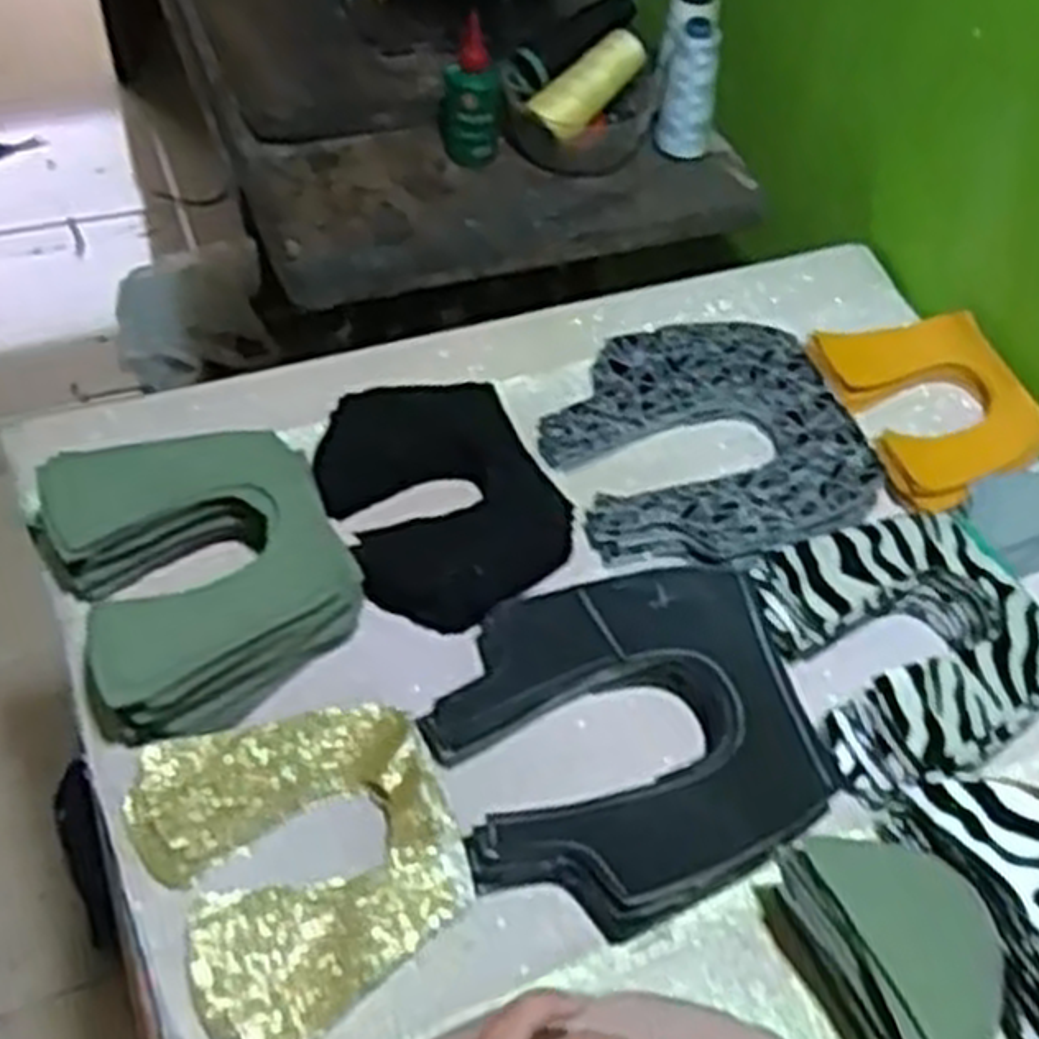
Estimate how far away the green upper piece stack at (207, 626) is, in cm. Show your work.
Endpoints: (129, 445), (224, 729)
True size ≈ 16.2 cm
Size in the image = √((224 - 129)² + (729 - 445)²) = 299 px
Focal length ≈ 1280 px
Depth = focal length × true size / size in the image = 1280 × 16.2 / 299 = 69.4 cm
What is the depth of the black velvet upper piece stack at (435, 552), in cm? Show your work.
Endpoints: (346, 395), (490, 612)
True size ≈ 15.6 cm
Size in the image = √((490 - 346)² + (612 - 395)²) = 260 px
Depth = focal length × true size / size in the image = 1280 × 15.6 / 260 = 76.8 cm
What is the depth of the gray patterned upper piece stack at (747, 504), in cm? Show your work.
Endpoints: (537, 450), (872, 450)
True size ≈ 21.6 cm
Size in the image = 872 - 537 = 335 px
Depth = focal length × true size / size in the image = 1280 × 21.6 / 335 = 82.5 cm
